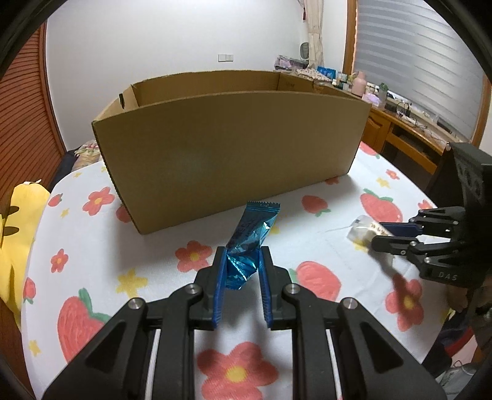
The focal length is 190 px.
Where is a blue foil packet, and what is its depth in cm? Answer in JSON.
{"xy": [258, 217], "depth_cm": 12.8}
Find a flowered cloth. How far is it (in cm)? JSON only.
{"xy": [89, 261], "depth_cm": 14.1}
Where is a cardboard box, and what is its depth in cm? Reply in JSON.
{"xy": [190, 146], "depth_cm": 13.3}
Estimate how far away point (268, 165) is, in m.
0.182
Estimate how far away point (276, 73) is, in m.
0.326
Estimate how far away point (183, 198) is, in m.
0.164
